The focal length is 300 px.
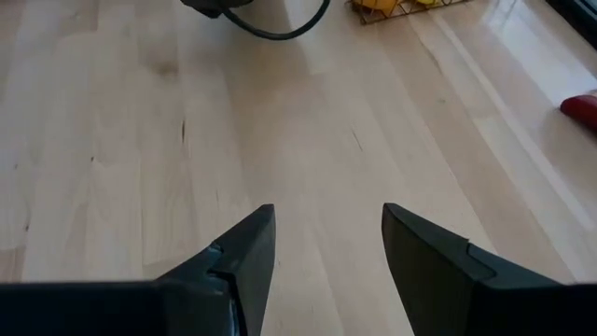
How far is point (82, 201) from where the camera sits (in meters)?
0.27

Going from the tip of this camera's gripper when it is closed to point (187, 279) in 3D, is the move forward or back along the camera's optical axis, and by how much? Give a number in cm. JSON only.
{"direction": "back", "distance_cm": 5.2}

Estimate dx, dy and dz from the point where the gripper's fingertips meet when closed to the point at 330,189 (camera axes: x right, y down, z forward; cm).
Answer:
(1.9, 0.1, 16.3)

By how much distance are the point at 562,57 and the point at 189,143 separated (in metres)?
0.43

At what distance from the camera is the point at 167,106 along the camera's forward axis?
316 millimetres

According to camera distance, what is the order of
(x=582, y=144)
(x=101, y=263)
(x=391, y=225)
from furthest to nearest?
(x=582, y=144)
(x=101, y=263)
(x=391, y=225)

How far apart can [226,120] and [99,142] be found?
126 mm

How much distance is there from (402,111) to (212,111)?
197 millimetres

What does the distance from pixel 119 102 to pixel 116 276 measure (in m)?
0.18

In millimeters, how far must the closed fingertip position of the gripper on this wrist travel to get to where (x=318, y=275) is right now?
146

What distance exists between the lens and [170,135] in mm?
299

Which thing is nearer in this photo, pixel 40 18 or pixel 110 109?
pixel 110 109

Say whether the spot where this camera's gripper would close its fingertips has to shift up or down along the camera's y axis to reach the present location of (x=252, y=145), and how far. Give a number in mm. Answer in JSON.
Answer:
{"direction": "up", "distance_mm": 40}

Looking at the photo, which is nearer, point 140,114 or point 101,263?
point 101,263

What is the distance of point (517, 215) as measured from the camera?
10.25 inches

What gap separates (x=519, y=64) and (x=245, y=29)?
32.1 cm

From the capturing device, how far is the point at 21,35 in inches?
14.43

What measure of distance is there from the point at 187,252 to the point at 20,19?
1.279 feet

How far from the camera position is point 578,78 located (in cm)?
33.1

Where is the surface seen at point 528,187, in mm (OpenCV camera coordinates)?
(211, 18, 273)

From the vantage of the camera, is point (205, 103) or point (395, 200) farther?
point (205, 103)

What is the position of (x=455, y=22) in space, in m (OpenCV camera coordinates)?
(0.198, -0.180, 0.375)

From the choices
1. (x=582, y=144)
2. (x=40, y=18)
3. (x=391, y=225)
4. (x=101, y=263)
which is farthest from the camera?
(x=40, y=18)

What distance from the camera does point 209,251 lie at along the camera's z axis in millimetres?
70

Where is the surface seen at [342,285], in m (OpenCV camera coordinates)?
(0.035, 0.092, 0.235)

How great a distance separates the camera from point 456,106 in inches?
12.38

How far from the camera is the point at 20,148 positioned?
292 mm
